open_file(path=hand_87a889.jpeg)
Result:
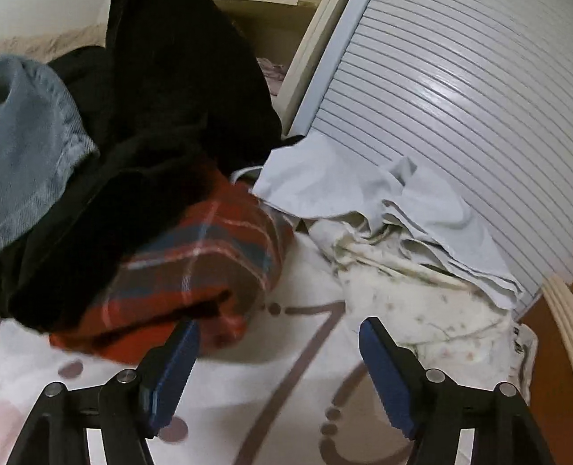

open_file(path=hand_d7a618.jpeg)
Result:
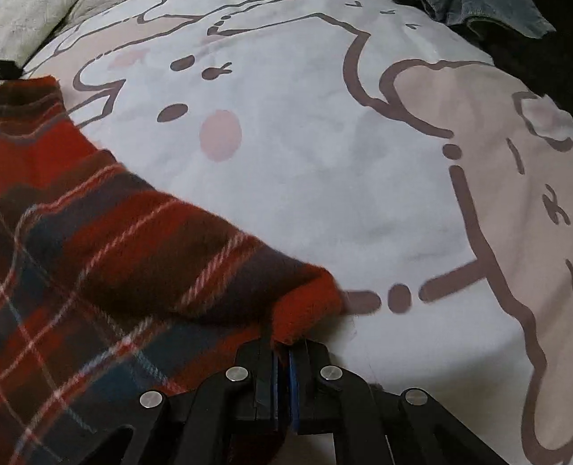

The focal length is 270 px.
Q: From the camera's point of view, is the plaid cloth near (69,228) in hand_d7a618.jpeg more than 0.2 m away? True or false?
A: False
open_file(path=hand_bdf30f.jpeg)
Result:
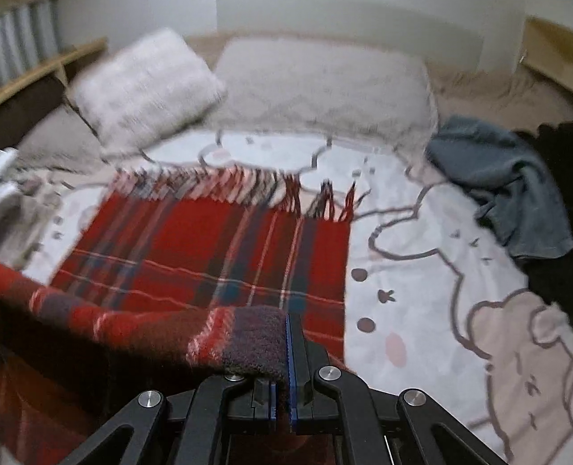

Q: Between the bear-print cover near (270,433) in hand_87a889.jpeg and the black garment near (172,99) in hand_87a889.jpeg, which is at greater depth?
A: Probably the black garment.
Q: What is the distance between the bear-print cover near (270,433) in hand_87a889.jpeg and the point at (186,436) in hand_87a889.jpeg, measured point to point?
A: It's about 0.054 m.
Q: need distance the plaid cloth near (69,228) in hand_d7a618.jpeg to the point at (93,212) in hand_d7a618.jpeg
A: Roughly 0.017 m.
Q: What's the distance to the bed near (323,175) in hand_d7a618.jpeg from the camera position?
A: 0.152 m from the camera.
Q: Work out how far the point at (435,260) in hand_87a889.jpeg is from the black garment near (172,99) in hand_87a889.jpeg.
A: Estimated: 0.304 m.
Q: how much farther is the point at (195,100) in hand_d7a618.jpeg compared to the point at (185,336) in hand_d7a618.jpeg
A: The gap is 0.075 m.
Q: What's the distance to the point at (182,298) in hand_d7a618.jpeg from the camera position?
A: I'd estimate 0.111 m.
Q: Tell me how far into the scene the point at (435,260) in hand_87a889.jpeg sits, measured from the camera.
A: I'd estimate 0.247 m.
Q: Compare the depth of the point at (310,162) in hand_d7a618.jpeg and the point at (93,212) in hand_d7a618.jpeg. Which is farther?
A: That's the point at (310,162) in hand_d7a618.jpeg.
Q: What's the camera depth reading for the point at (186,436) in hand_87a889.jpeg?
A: Roughly 0.125 m from the viewpoint.
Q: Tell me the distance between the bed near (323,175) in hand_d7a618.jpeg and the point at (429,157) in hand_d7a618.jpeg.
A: 0.072 m or so.
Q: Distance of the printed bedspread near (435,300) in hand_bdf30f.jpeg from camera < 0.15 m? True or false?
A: False
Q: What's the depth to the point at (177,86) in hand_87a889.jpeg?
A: It's 0.232 m away.
